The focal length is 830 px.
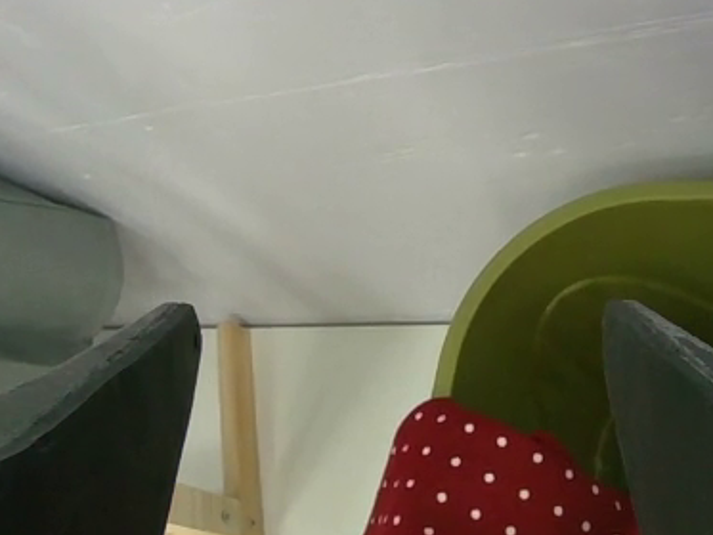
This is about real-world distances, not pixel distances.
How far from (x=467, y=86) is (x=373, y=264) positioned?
179 millimetres

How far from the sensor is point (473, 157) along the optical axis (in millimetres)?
330

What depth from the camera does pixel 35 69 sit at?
335mm

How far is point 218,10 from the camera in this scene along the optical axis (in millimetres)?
277

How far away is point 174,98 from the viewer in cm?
33.4

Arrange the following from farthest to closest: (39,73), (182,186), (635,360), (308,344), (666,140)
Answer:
(308,344) → (182,186) → (39,73) → (666,140) → (635,360)

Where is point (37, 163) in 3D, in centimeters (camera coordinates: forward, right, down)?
(41.5, -15.7, -5.2)

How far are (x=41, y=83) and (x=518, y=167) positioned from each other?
0.655 feet

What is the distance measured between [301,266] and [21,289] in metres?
0.14

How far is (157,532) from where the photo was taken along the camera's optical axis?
12.9 centimetres

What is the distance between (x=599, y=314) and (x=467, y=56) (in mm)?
142

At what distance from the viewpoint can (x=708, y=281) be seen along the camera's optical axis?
0.34m

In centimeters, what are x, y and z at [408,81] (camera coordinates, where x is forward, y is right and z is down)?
(29.2, 1.9, -6.7)

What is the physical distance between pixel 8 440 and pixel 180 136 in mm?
287

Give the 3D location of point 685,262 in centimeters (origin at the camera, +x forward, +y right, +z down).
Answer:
(32.5, 13.3, -0.2)

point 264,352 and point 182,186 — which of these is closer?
point 182,186

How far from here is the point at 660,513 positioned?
4.55 inches

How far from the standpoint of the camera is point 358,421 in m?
0.52

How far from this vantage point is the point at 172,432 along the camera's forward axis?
13.5 cm

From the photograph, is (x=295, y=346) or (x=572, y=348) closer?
(x=572, y=348)

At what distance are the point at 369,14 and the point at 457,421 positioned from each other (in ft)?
0.46

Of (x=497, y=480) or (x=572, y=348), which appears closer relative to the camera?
(x=497, y=480)

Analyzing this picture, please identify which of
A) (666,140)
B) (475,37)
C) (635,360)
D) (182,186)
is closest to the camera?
(635,360)
